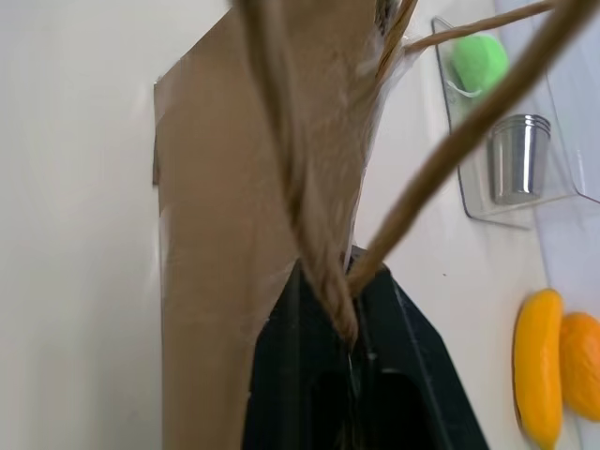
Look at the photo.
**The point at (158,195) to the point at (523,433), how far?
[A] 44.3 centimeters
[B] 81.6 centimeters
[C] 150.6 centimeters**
A

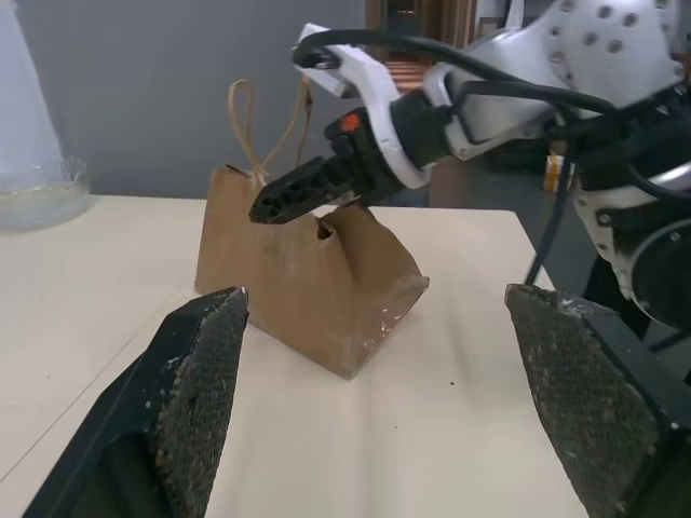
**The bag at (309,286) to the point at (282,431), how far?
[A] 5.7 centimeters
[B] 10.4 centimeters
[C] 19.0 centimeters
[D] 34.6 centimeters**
B

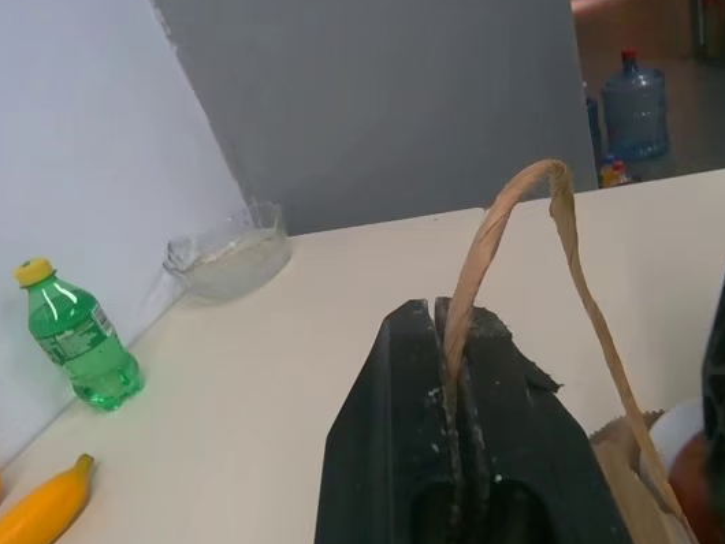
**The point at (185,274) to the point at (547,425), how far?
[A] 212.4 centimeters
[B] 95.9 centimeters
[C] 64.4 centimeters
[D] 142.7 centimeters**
C

